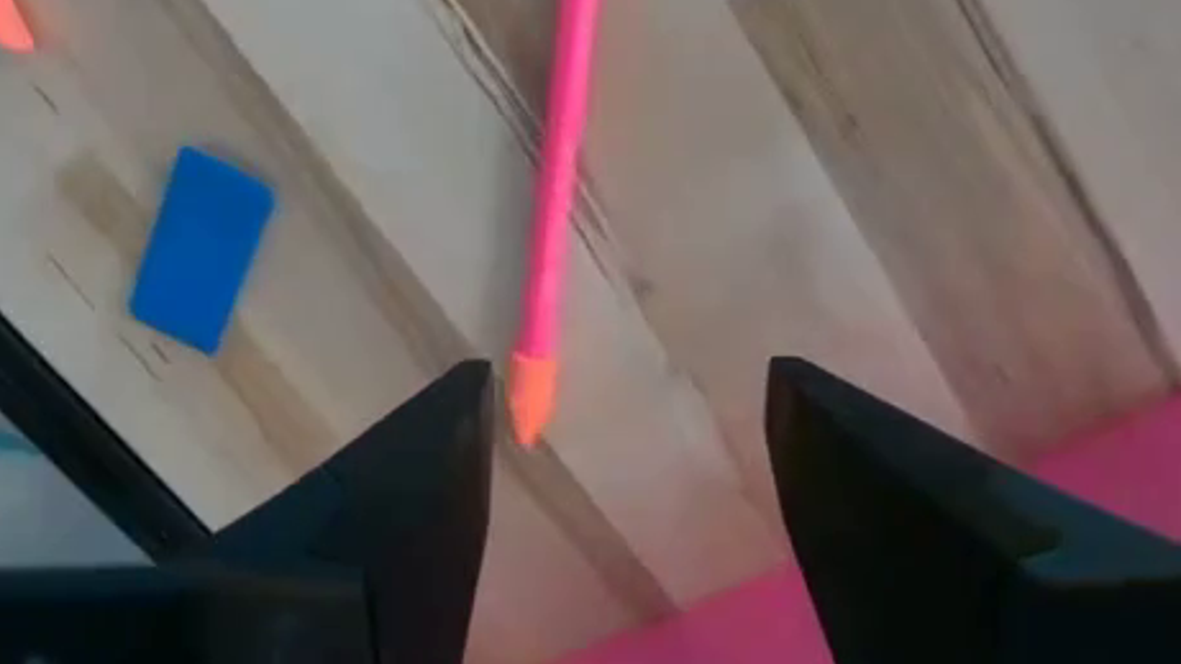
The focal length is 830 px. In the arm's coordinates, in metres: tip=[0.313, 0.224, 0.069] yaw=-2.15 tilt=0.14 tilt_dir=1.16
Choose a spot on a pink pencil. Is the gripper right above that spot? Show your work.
Pink pencil: pixel (570, 106)
Where the gripper would land: (662, 207)
Error right in the image ≈ -0.019 m
Error up in the image ≈ 0.022 m
Image right, in the arm's axes = (cos(yaw), sin(yaw)) = (cos(-2.15), sin(-2.15)) = (-0.547, -0.837)
Image up, in the arm's axes = (-sin(yaw), cos(yaw)) = (0.837, -0.547)
Move = error right × image right + error up × image up = -0.019 × (-0.547, -0.837) + 0.022 × (0.837, -0.547) = (0.029, 0.004) m
Target = tip + move = (0.313, 0.224) + (0.029, 0.004) = (0.342, 0.228) m
Length of the move = √(0.029² + 0.004²) = 0.029 m
Lined up (within 0.02 m)? 0.029 ≥ 0.02, so no
